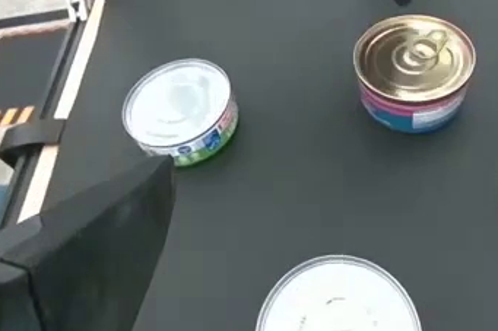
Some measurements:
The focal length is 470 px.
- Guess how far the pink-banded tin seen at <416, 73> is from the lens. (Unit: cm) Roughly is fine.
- 33 cm
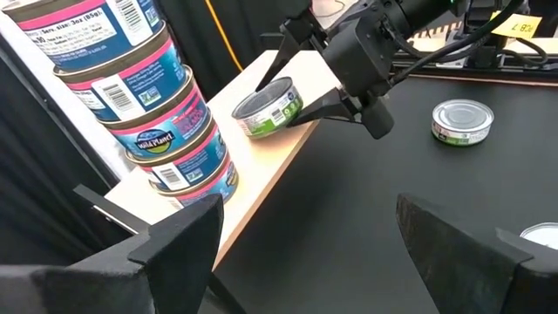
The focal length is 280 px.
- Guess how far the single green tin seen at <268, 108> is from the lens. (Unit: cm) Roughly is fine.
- 31 cm
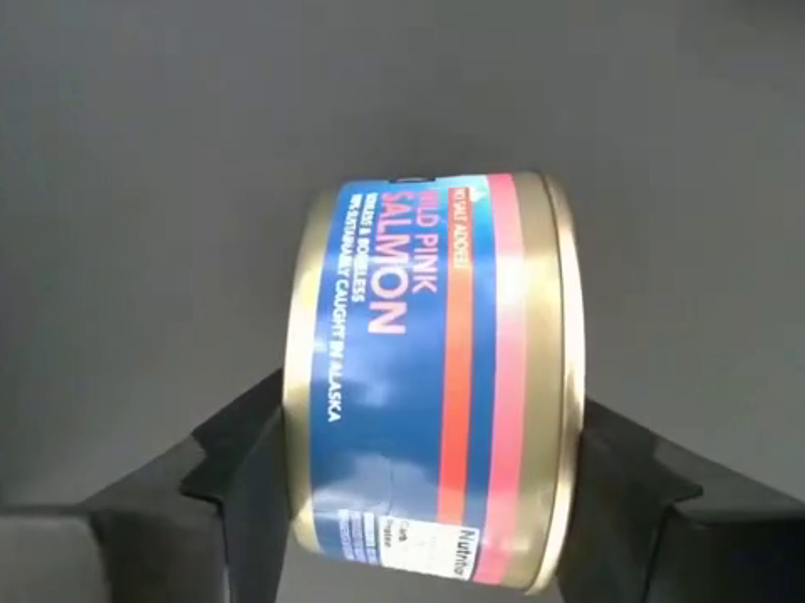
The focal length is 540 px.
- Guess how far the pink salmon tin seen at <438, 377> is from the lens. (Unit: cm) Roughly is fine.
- 8 cm
